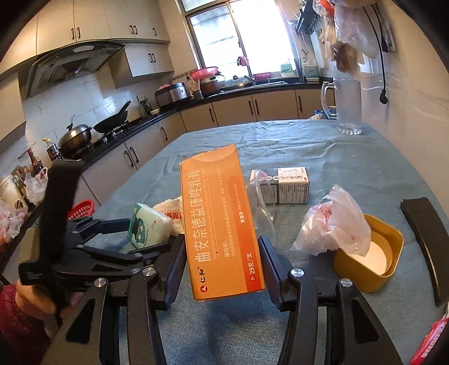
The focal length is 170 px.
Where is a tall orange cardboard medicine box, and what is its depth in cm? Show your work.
Position in the image: (222, 225)
Opposite edges: (184, 228), (252, 216)
Apparent size = sqrt((252 - 184)^2 + (228 - 216)^2) = 69 px
Real size ≈ 4.5 cm
Distance = focal length * real size / apparent size = 170 * 4.5 / 69 = 11.1 cm
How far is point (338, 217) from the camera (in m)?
0.102
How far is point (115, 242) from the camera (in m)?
0.231
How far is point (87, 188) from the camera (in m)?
0.761
